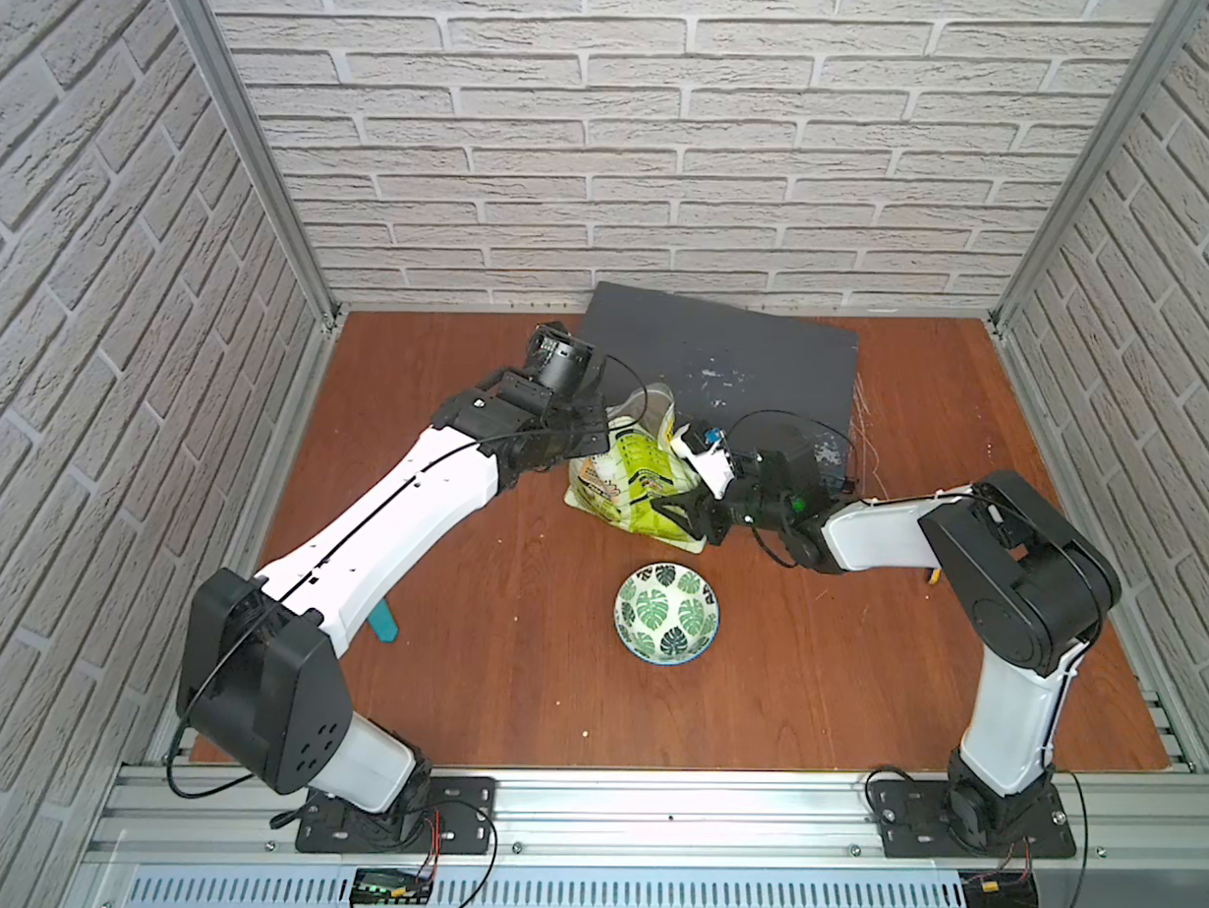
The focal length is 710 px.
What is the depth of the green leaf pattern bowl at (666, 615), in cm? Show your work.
True span ≈ 13.0 cm
Edge pixels: (613, 615), (720, 615)
Apparent span = 720 − 613 = 107 px
Distance = focal length × true span / apparent span = 710 × 13.0 / 107 = 86.3 cm
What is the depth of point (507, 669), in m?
0.856
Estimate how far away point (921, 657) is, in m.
0.866
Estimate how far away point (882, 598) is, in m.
0.915
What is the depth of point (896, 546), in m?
0.637
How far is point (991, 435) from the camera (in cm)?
107.9
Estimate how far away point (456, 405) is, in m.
0.588
